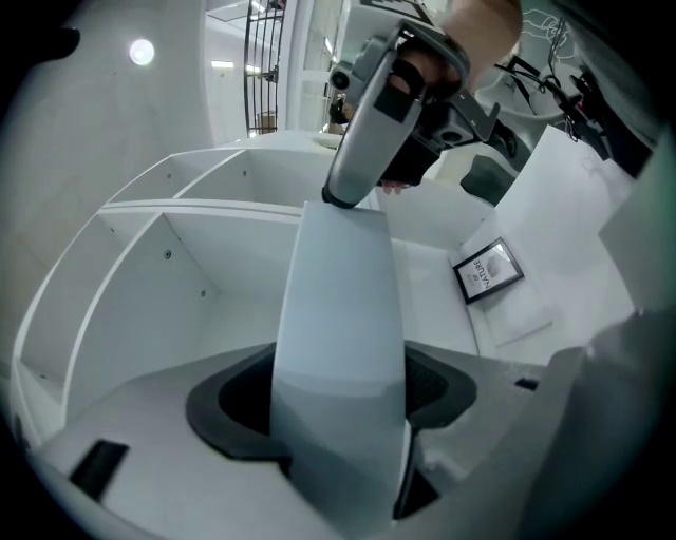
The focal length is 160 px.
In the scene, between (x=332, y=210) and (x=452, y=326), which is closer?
(x=332, y=210)

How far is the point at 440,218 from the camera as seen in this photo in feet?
1.587

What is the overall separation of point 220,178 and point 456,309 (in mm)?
733

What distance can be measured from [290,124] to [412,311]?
169.63 inches

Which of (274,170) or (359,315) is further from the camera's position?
(274,170)

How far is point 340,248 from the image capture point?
10.6 cm

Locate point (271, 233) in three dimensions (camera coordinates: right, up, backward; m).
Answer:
(-0.083, 0.044, -0.190)

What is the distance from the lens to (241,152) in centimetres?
31.1

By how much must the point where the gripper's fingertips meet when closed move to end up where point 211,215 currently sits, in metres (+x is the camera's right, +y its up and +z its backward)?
(-0.170, 0.121, -0.058)

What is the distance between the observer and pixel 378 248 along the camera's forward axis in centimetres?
10.8

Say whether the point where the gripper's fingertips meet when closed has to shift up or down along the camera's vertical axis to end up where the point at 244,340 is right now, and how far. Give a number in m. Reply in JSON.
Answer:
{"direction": "down", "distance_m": 0.101}

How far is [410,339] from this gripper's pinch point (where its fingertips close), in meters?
0.334

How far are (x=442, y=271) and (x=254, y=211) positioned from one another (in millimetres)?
608

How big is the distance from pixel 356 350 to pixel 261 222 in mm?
172

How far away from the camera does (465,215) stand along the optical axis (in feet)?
1.500

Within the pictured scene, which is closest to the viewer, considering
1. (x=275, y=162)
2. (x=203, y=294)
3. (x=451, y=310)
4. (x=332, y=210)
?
(x=332, y=210)

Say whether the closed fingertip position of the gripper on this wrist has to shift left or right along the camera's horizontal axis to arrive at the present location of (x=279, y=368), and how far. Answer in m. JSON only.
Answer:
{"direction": "left", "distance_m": 0.038}

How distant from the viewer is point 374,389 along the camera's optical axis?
7.0 centimetres

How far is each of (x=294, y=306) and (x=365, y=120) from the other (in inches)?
4.26

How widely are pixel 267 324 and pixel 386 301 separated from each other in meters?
0.314

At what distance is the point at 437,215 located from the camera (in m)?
0.476

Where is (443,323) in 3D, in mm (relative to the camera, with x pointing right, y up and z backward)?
(307, -161, -403)

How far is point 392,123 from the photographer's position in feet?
0.210

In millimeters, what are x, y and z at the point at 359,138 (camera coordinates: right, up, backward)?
(11, 68, -70)

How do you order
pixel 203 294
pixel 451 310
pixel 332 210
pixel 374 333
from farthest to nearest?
pixel 451 310
pixel 203 294
pixel 332 210
pixel 374 333

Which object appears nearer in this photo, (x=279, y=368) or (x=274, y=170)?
(x=279, y=368)

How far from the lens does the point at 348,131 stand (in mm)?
71
